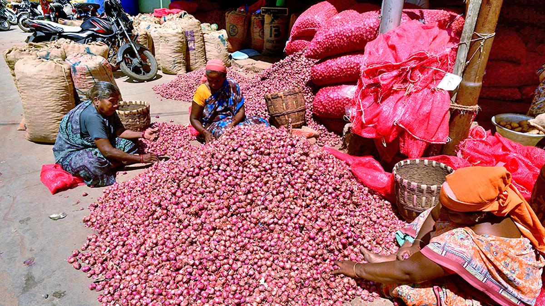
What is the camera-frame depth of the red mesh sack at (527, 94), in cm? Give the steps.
Edges: (519, 87), (536, 87)
True size across the view ≈ 19.8 cm
Size in pixels = 536 − 519 = 17 px
Focal length ≈ 330 px
Distance = focal length × true size ÷ size in pixels = 330 × 19.8 ÷ 17 = 384.4 cm
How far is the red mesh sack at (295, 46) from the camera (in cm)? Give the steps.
Edges: (283, 49), (310, 42)
True size across the view ≈ 36.5 cm
Size in pixels = √((310 − 283)² + (49 − 42)²) = 28 px
Distance = focal length × true size ÷ size in pixels = 330 × 36.5 ÷ 28 = 430.2 cm
